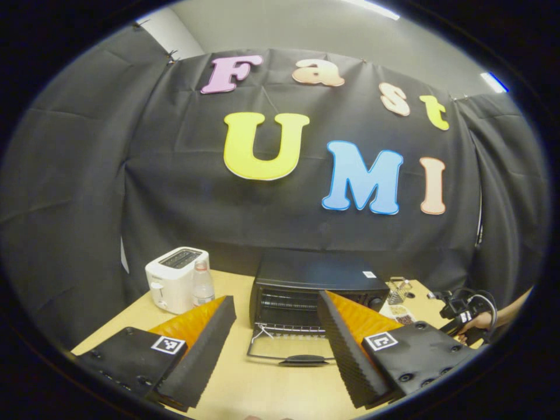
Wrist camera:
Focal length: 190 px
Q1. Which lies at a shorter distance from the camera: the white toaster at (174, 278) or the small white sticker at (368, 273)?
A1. the white toaster

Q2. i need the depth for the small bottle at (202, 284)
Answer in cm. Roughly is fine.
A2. 40 cm

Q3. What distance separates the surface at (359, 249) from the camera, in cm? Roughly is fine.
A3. 72 cm

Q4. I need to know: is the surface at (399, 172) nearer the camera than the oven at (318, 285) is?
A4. no

